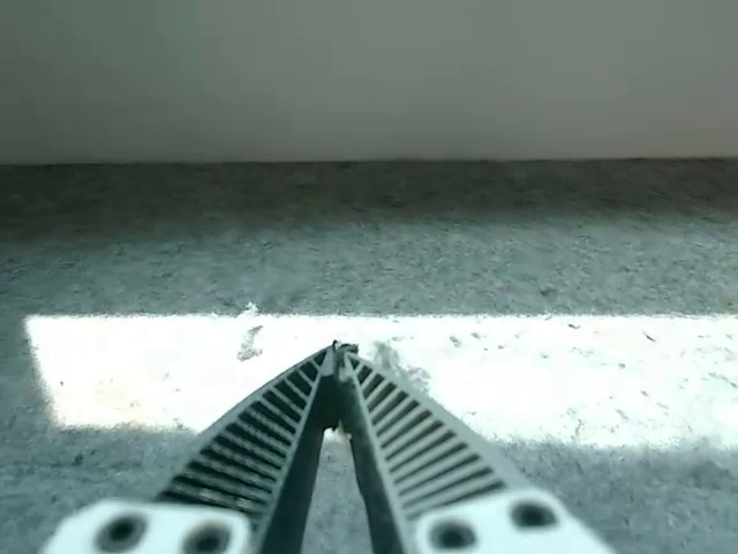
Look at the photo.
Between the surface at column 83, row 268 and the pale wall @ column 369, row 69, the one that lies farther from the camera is the pale wall @ column 369, row 69.
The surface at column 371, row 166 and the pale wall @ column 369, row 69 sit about 80 millimeters from each other.
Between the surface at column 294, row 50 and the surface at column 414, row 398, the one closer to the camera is the surface at column 414, row 398.
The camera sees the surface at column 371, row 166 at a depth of 458 millimeters.
